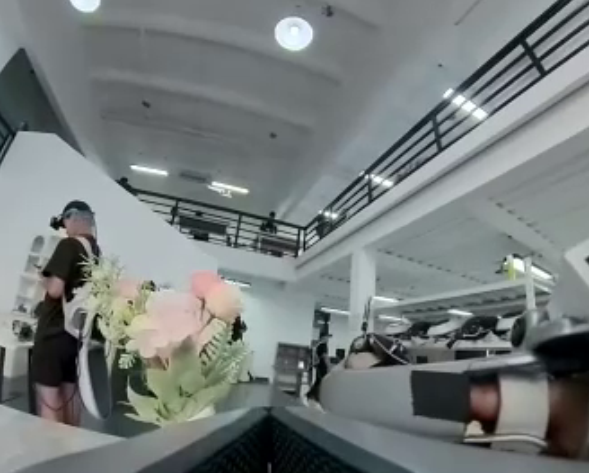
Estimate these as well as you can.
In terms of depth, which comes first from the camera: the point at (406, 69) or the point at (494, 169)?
the point at (494, 169)
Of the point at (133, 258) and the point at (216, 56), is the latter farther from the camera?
yes
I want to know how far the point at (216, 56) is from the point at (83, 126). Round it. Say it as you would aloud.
three hundred fifty-six centimetres
